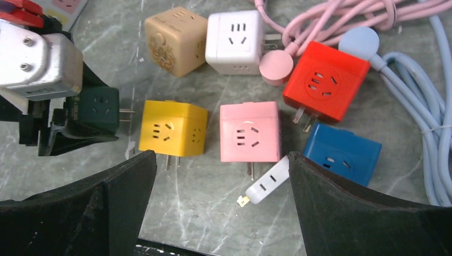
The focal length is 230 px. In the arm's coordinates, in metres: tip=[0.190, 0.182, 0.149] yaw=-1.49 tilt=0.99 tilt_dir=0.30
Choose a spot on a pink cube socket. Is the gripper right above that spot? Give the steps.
Pink cube socket: pixel (250, 140)
Where the gripper would land: (251, 153)
Gap right in the picture ~ -0.001 m
Gap up in the picture ~ 0.013 m
Picture right, in the arm's axes = (cos(yaw), sin(yaw)) = (cos(-1.49), sin(-1.49)) = (0.081, -0.997)
Picture up, in the arm's axes = (-sin(yaw), cos(yaw)) = (0.997, 0.081)
Move = gap right * picture right + gap up * picture up = -0.001 * (0.081, -0.997) + 0.013 * (0.997, 0.081) = (0.013, 0.002) m
Goal = tip + move = (0.190, 0.182) + (0.013, 0.002) = (0.203, 0.184) m
Distance to move = sqrt(0.013**2 + 0.002**2) = 0.013 m
Lined up (within 0.02 m)? 0.013 < 0.02, so yes
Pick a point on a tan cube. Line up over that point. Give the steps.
Tan cube: pixel (175, 28)
Where the gripper would land: (251, 153)
Gap right in the picture ~ -0.077 m
Gap up in the picture ~ 0.133 m
Picture right, in the arm's axes = (cos(yaw), sin(yaw)) = (cos(-1.49), sin(-1.49)) = (0.081, -0.997)
Picture up, in the arm's axes = (-sin(yaw), cos(yaw)) = (0.997, 0.081)
Move = gap right * picture right + gap up * picture up = -0.077 * (0.081, -0.997) + 0.133 * (0.997, 0.081) = (0.126, 0.088) m
Goal = tip + move = (0.190, 0.182) + (0.126, 0.088) = (0.316, 0.270) m
Distance to move = sqrt(0.126**2 + 0.088**2) = 0.154 m
Already lined up (within 0.02 m)? 0.154 >= 0.02, so no
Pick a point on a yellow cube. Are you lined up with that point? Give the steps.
Yellow cube: pixel (175, 120)
Where the gripper would land: (251, 153)
Gap right in the picture ~ -0.083 m
Gap up in the picture ~ 0.036 m
Picture right, in the arm's axes = (cos(yaw), sin(yaw)) = (cos(-1.49), sin(-1.49)) = (0.081, -0.997)
Picture up, in the arm's axes = (-sin(yaw), cos(yaw)) = (0.997, 0.081)
Move = gap right * picture right + gap up * picture up = -0.083 * (0.081, -0.997) + 0.036 * (0.997, 0.081) = (0.029, 0.086) m
Goal = tip + move = (0.190, 0.182) + (0.029, 0.086) = (0.219, 0.268) m
Distance to move = sqrt(0.029**2 + 0.086**2) = 0.091 m
Lined up (within 0.02 m)? 0.091 >= 0.02, so no
